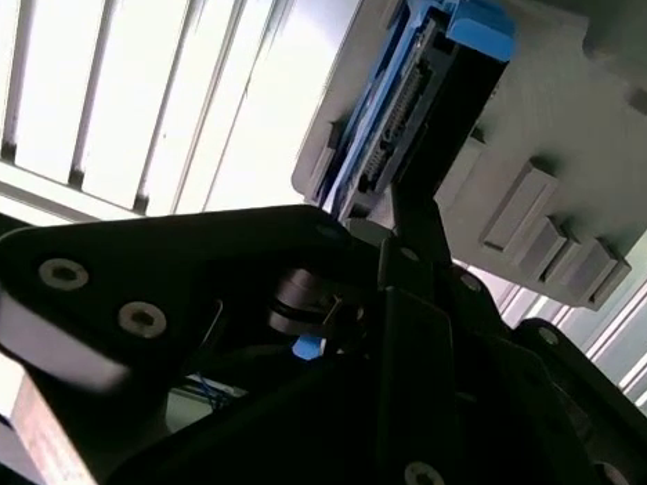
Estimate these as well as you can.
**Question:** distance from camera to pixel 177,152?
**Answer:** 32.5 centimetres

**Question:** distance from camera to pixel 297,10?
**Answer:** 28.2 centimetres

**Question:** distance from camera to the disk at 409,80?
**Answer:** 14.6 centimetres

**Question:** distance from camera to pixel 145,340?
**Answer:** 7.4 centimetres

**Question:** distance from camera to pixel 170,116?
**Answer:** 31.5 centimetres

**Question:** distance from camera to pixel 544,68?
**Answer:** 27.5 centimetres

